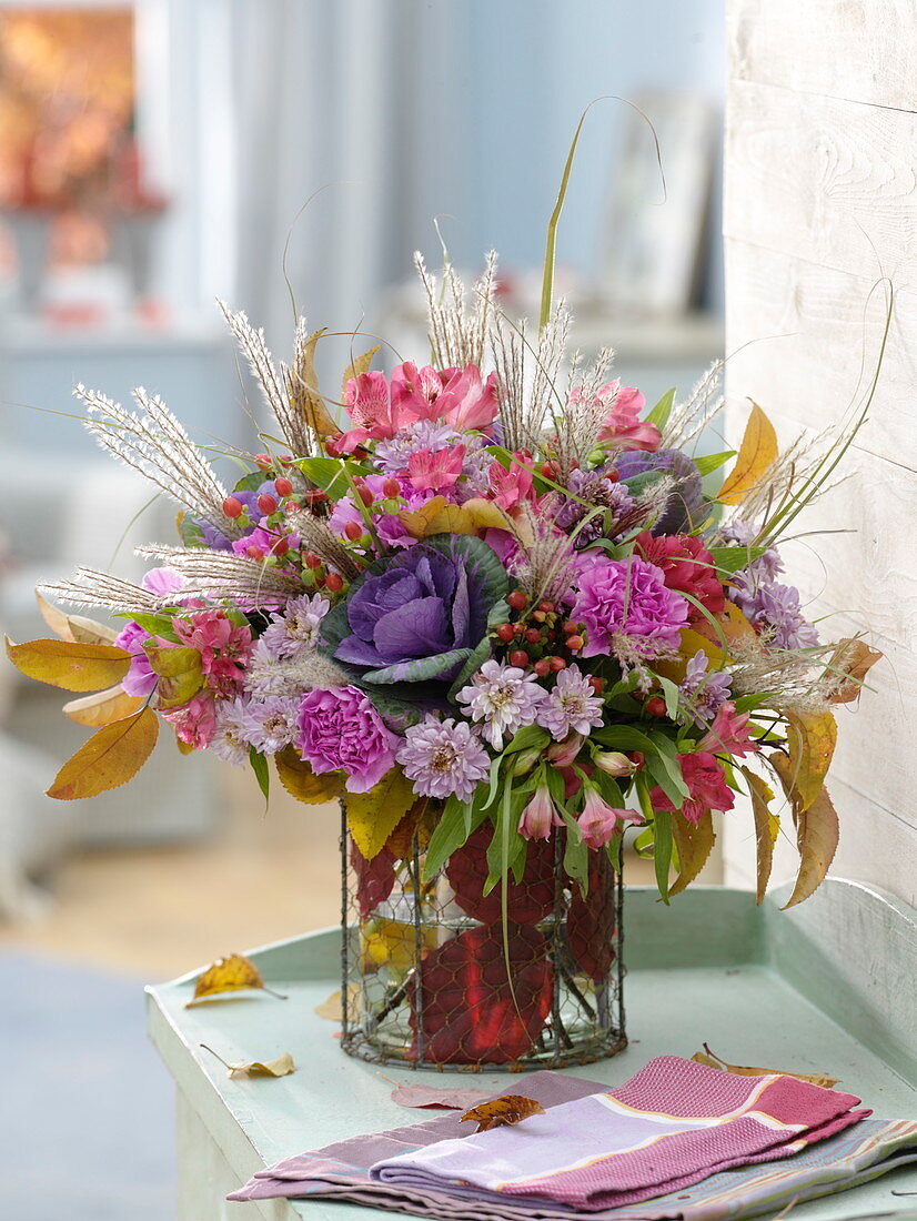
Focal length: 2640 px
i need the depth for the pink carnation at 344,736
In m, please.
1.349 m
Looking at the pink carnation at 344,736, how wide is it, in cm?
5.8 cm
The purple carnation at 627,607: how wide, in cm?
5.7 cm
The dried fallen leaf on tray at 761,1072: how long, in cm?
8.2 cm
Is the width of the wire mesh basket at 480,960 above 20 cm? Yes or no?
no
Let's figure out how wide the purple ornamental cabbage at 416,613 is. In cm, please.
9.7 cm
